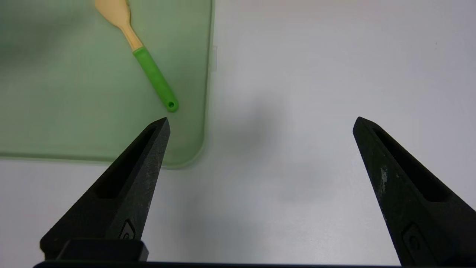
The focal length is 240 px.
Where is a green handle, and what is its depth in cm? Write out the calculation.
Pixel: (141, 53)
Opposite edges: (138, 48), (175, 110)
Size in pixels = sqrt((175 - 138)^2 + (110 - 48)^2) = 72 px
True size ≈ 8.0 cm
Depth = focal length * true size / size in pixels = 240 * 8.0 / 72 = 26.7 cm
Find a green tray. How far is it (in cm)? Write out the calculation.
Pixel: (80, 101)
Opposite edges: (106, 21), (106, 162)
Size in pixels = 162 - 21 = 141 px
True size ≈ 16.8 cm
Depth = focal length * true size / size in pixels = 240 * 16.8 / 141 = 28.6 cm
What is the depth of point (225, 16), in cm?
28.4
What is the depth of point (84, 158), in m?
0.269
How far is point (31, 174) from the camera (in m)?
0.271
